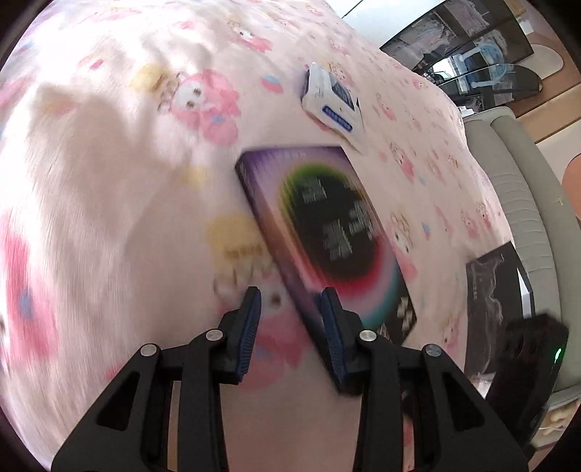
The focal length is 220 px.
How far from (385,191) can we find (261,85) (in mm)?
185

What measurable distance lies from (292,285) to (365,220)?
77mm

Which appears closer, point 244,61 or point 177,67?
point 177,67

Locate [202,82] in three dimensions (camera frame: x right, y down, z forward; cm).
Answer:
(-7.1, -12.7, 14.2)

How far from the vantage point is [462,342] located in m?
0.271

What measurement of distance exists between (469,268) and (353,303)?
39.1cm

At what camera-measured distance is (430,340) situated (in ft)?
0.715

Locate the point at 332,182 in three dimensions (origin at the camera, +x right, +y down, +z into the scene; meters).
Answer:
(0.032, -0.040, 0.160)

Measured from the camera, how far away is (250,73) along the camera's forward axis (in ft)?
0.600

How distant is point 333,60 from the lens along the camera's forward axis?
340 millimetres

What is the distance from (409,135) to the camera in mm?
432

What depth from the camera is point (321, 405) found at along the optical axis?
0.114 metres

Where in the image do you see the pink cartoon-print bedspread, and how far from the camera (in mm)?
[108,181], 80 mm

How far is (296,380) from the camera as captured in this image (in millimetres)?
112

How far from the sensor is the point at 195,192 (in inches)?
4.58

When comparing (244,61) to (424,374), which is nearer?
(424,374)

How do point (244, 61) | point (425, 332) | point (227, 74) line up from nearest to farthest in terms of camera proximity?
point (227, 74) → point (244, 61) → point (425, 332)

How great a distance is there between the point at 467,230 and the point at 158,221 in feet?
1.873
